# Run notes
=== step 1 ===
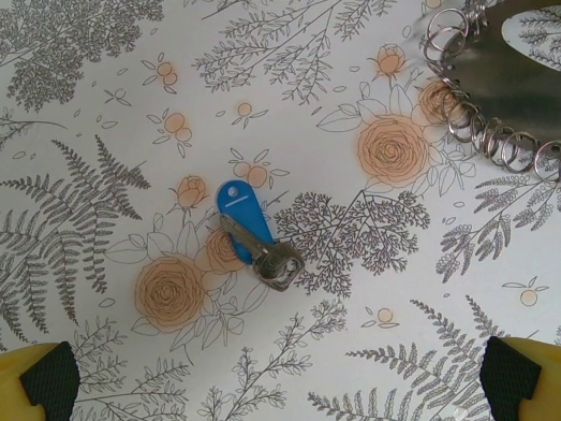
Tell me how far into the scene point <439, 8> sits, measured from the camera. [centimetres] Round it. 25
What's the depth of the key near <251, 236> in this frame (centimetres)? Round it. 22
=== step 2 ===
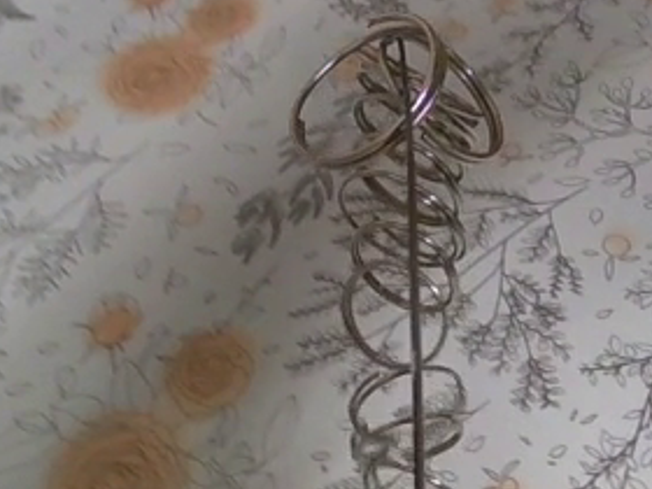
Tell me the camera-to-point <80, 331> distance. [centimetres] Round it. 30
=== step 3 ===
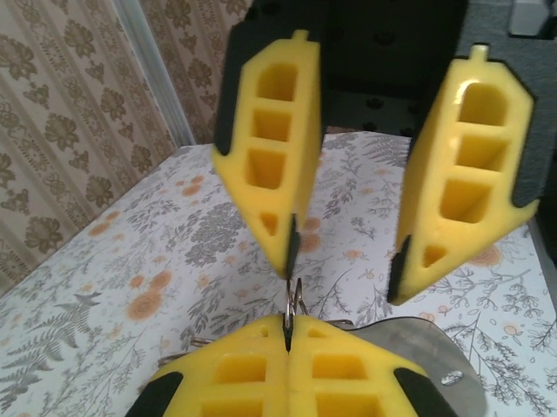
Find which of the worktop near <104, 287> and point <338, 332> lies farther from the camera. worktop near <104, 287>
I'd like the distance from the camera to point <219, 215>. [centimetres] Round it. 56
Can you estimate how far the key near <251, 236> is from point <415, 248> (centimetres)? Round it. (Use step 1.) 9
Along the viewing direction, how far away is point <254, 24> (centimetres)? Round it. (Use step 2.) 39
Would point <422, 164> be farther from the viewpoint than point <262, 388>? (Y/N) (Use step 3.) Y.
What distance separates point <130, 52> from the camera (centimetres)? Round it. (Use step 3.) 78
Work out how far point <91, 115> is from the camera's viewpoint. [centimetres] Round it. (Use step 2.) 36
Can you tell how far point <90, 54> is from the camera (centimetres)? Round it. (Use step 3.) 70
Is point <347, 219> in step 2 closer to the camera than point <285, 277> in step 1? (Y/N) N.
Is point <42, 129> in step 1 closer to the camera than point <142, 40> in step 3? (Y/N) Y.
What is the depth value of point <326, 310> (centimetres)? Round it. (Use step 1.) 22
